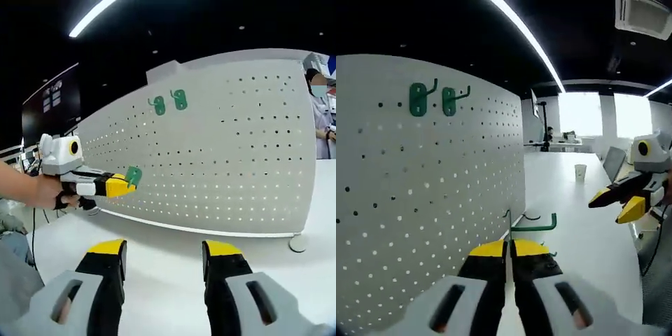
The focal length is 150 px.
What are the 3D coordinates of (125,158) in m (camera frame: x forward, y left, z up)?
(0.407, 0.119, 0.027)

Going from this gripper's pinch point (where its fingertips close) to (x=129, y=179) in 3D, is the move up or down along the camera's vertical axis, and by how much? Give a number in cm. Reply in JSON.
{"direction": "up", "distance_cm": 4.0}

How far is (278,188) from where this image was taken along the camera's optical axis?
23.1cm

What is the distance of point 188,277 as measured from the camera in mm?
214

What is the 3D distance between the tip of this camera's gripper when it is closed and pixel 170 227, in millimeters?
284

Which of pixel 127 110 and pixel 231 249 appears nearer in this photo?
pixel 231 249

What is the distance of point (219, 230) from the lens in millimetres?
319

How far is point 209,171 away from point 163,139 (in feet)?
0.41

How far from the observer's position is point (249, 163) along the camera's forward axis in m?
0.25

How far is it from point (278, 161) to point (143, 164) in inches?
12.31

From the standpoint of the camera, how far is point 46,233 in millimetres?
383

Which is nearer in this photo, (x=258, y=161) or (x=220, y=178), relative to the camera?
(x=258, y=161)

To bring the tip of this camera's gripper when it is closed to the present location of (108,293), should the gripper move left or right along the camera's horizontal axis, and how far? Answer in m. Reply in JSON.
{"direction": "left", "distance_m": 0.033}

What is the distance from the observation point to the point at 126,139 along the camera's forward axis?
387mm

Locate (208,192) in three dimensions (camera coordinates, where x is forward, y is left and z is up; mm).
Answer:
(310, -89, -52)

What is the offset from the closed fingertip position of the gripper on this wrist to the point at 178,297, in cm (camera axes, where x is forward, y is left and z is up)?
(4.6, -1.4, -15.1)

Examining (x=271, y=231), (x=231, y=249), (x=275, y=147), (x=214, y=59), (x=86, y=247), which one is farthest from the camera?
(x=214, y=59)

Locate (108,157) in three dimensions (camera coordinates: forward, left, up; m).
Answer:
(0.445, 0.188, 0.033)

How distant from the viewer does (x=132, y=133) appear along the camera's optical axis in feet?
1.22

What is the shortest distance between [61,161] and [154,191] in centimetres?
24.4

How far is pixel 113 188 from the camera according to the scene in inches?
8.78

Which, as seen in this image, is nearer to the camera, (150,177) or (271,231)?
(271,231)

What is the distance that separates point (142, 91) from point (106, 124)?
0.16 m

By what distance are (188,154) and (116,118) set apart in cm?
23.0

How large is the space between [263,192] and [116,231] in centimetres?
40.4

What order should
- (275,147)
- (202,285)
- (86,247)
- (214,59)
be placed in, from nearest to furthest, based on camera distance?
1. (202,285)
2. (275,147)
3. (86,247)
4. (214,59)

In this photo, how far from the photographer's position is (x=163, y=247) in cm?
31.1
